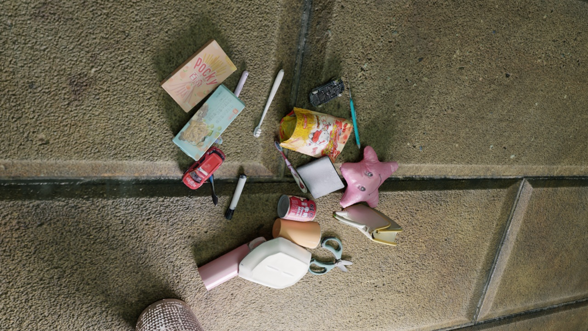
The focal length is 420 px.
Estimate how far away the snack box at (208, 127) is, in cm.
97.6
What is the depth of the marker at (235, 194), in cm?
110.4
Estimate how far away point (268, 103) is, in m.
1.04
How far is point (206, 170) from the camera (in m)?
1.00
